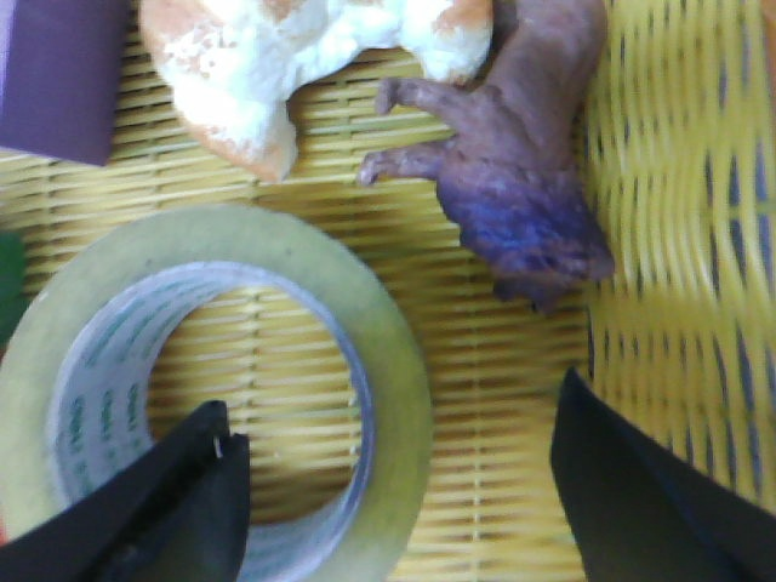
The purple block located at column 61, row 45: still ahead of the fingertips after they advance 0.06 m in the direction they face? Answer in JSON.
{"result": true}
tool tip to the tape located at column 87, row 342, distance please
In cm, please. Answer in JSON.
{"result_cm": 8.7}
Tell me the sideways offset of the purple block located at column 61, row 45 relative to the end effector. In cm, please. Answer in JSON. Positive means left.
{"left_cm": 9.1}
